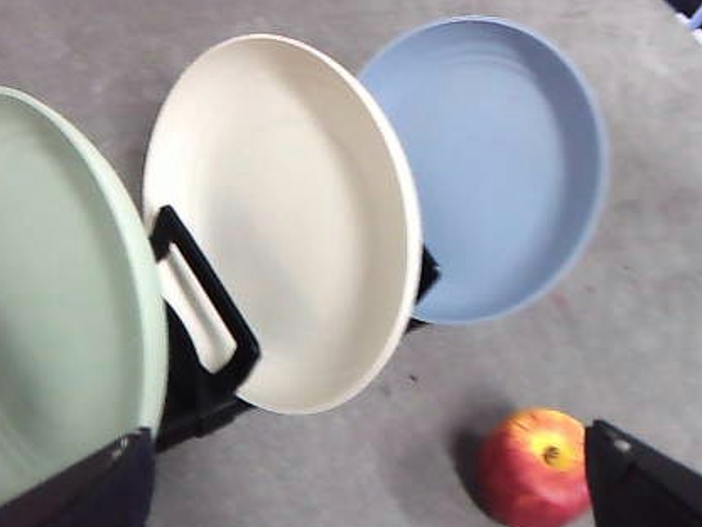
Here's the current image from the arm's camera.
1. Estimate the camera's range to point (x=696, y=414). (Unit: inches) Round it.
It's roughly 23 in from the lens.
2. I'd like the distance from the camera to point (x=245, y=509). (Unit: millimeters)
Depth: 430 mm.
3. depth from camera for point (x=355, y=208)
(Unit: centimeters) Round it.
It's about 39 cm away.
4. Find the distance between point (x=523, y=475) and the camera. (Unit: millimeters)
Its depth is about 437 mm.
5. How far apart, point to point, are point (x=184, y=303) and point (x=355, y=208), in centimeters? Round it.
approx 15 cm
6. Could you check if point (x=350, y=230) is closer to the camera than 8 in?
no
